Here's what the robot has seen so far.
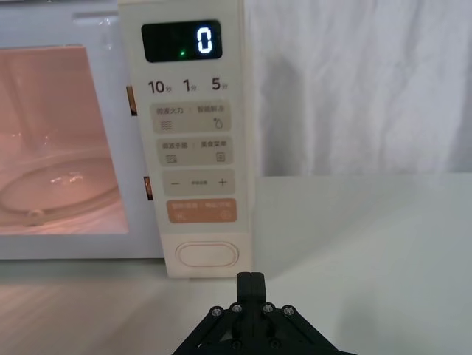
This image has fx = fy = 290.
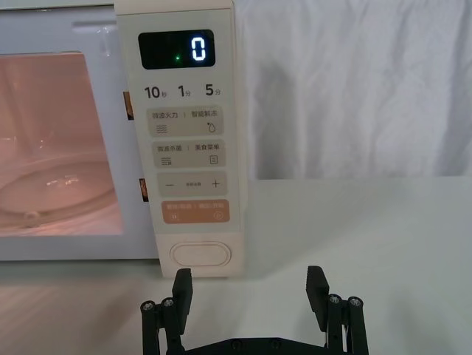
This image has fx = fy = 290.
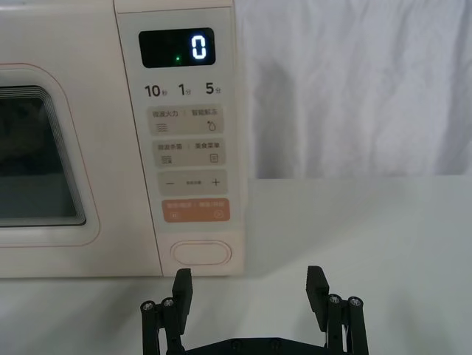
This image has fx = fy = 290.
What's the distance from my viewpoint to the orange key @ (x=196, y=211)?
about 10.0 in
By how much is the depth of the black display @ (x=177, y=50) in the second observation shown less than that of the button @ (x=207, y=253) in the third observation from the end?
2.5 in
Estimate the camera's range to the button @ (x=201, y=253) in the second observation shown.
about 10.8 in
